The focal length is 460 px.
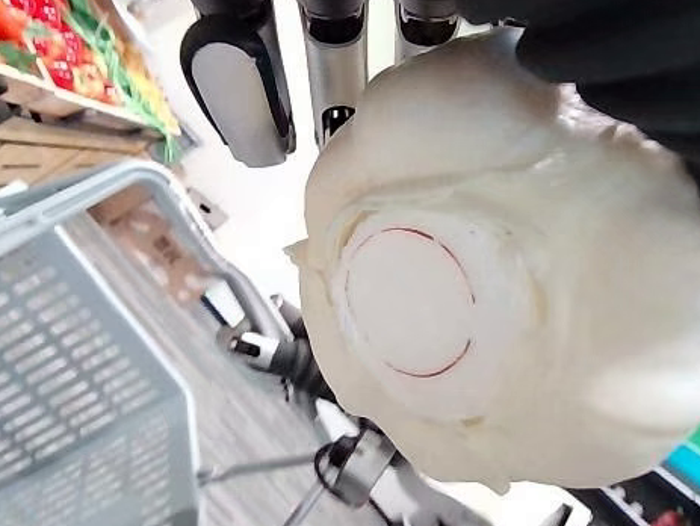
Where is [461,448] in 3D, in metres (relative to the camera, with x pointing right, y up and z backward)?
(0.025, -0.041, -0.102)

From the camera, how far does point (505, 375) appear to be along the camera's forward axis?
0.09 m

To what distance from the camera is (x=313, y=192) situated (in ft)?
0.34

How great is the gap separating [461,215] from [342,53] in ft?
0.20

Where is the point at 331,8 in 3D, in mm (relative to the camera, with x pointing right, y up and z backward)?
(-4, 55, -99)

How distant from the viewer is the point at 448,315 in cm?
8.6

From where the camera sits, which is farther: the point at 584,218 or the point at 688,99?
the point at 584,218

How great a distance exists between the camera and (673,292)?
0.234ft

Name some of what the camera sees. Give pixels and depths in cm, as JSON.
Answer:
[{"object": "yellow cabbage", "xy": [501, 310], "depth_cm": 8.1}]

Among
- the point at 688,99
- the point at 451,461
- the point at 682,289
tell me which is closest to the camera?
the point at 688,99

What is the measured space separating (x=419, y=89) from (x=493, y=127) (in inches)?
0.64

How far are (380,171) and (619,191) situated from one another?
0.04 meters

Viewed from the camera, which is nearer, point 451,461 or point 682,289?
point 682,289

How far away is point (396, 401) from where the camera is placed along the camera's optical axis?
10.6 centimetres

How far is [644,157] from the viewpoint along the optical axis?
0.07 m

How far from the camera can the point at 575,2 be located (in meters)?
0.05

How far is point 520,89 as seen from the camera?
7.7cm

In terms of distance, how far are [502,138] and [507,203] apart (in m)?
0.01
